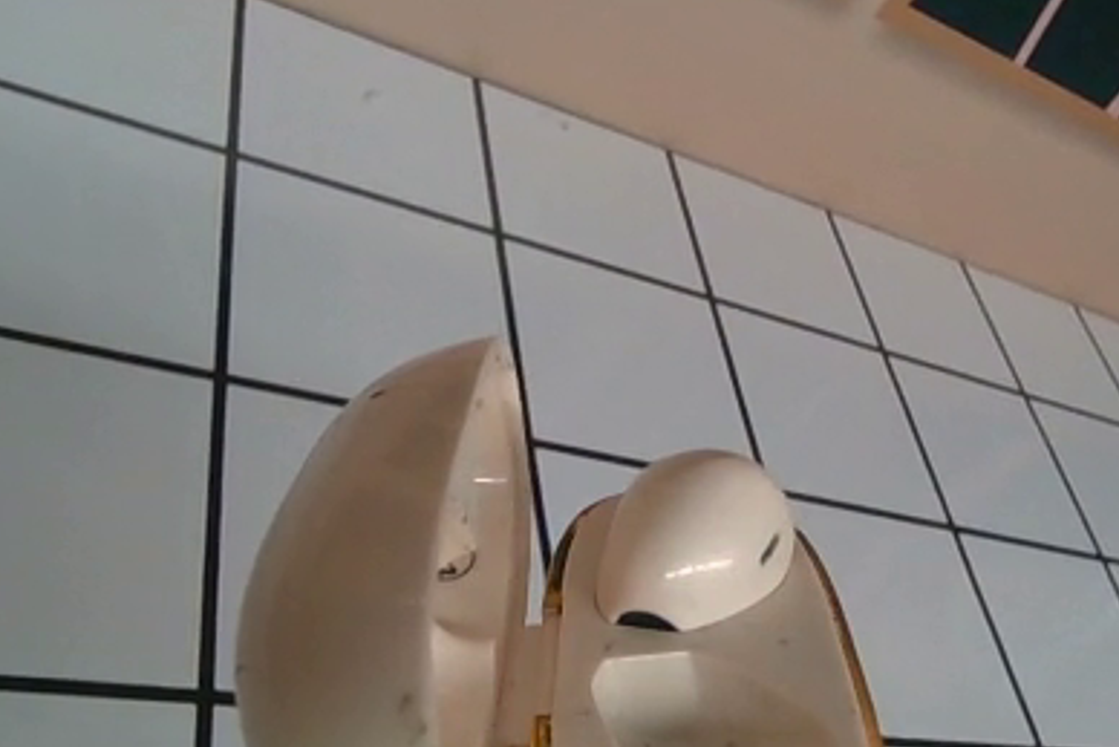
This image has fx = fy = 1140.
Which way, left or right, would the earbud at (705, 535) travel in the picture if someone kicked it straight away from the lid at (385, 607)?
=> right
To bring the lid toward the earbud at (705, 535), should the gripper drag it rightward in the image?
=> yes
